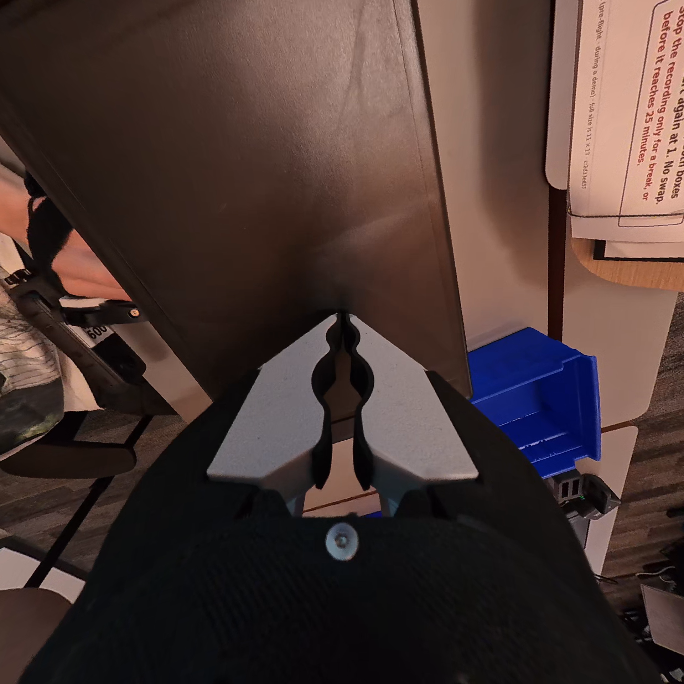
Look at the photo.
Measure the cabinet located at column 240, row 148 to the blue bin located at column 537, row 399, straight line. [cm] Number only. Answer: 55.4
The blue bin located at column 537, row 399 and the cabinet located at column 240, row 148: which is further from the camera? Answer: blue bin
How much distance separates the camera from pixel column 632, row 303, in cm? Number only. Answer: 40.7
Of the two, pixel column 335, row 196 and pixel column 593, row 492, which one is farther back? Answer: pixel column 593, row 492
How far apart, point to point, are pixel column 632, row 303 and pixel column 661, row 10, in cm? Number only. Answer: 36.2
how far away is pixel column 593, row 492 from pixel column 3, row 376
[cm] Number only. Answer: 89.7
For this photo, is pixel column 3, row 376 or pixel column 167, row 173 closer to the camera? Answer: pixel column 167, row 173
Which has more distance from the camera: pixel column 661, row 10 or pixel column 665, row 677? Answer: pixel column 665, row 677
